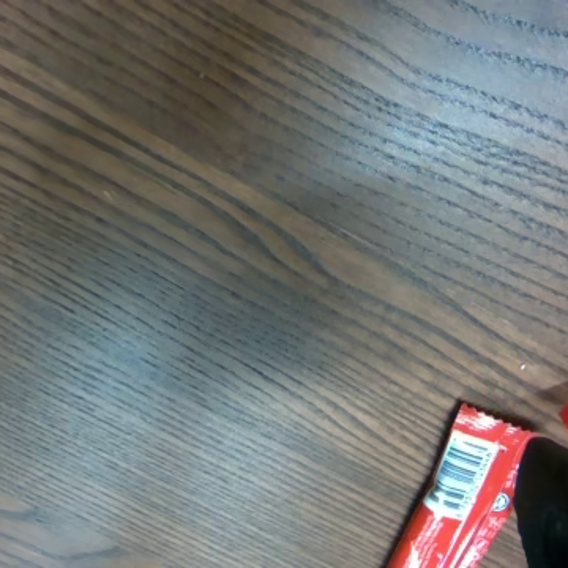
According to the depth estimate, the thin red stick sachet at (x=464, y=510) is 191 millimeters from the camera.
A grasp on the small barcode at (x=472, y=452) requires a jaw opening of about 16 millimeters.
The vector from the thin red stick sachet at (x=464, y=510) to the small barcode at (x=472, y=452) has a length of 25 millimeters.
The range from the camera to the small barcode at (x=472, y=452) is 185 millimeters.
